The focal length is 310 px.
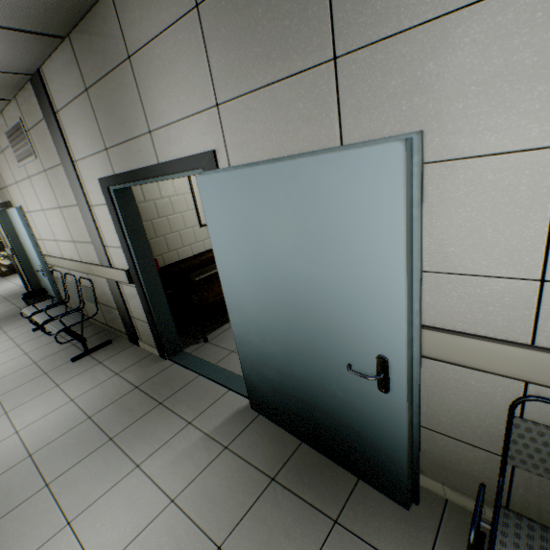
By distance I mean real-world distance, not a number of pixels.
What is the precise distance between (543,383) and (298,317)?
1175 millimetres

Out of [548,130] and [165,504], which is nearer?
[548,130]

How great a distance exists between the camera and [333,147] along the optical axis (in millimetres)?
1385

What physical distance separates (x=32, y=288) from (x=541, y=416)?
31.4 ft

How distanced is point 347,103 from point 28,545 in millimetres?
3249

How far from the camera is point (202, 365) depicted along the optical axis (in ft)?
11.7

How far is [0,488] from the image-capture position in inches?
96.3

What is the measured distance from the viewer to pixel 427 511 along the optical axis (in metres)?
1.77

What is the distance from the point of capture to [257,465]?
2.25m

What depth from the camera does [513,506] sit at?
1577 millimetres

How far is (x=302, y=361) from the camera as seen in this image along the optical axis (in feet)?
6.50

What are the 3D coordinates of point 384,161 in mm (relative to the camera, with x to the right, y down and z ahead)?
(422, -434, 1186)

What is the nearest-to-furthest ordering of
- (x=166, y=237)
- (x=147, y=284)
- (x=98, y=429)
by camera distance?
(x=98, y=429)
(x=147, y=284)
(x=166, y=237)

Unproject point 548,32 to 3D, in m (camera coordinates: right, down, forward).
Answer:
(0.85, -0.75, 0.96)

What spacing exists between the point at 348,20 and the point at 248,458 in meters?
2.71

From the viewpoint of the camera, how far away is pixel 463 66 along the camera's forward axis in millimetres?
1117

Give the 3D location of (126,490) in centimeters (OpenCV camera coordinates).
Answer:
(-109, 159, 223)

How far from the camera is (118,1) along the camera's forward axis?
2147 mm

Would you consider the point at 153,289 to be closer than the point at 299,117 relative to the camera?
No

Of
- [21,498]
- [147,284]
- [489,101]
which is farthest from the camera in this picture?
[147,284]

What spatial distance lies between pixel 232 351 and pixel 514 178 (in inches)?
129

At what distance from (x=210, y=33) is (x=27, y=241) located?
5494 millimetres

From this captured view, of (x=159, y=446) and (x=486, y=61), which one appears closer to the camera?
(x=486, y=61)
